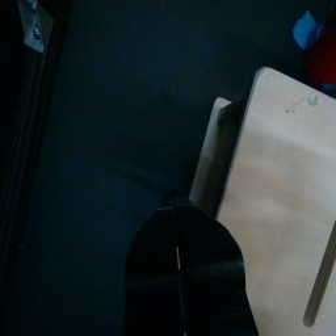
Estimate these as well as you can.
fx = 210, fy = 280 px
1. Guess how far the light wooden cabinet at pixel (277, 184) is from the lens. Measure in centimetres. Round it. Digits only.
13
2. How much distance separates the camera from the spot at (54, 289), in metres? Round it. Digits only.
0.25
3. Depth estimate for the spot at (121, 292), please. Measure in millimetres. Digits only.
252
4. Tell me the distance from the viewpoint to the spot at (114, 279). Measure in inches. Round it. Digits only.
10
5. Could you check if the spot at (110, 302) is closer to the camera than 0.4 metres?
yes
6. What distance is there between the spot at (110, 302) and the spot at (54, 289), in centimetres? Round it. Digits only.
7
